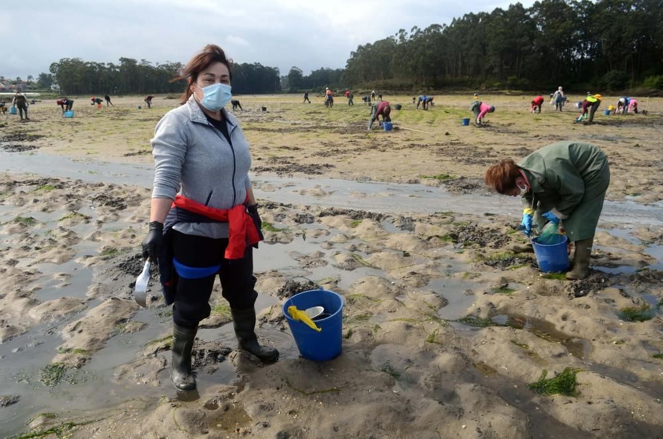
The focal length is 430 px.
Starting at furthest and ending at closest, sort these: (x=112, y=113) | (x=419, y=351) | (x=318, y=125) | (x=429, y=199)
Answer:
(x=112, y=113), (x=318, y=125), (x=429, y=199), (x=419, y=351)

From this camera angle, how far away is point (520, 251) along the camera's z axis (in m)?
5.12

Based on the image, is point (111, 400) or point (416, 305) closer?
point (111, 400)

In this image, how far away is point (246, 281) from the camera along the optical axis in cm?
298

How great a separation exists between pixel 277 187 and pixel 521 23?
70.7 m

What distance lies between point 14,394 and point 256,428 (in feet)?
5.71

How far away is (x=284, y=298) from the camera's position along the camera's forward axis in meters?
4.26

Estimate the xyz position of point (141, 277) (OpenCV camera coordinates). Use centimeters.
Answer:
(-116, 36, 265)

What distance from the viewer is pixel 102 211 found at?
7.16 metres

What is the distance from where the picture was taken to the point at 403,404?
2.73m

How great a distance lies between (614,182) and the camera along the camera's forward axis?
8.33 meters

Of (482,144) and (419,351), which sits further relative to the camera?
(482,144)

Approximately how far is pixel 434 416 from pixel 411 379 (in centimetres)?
41

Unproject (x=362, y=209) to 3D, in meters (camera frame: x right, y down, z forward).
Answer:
(0.52, -0.17, 7.18)

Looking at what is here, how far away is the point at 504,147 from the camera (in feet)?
41.4

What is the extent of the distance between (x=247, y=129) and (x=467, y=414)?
17431 mm

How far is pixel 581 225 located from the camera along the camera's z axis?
4.20 meters

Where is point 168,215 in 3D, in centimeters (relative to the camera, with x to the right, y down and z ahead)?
(-99, -3, 262)

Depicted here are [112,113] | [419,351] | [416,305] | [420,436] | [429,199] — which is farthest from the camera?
[112,113]

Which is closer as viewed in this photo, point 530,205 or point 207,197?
point 207,197

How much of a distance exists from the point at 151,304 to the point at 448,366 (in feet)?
9.24

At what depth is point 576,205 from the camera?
4238 millimetres

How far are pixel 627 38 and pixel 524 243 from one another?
216ft
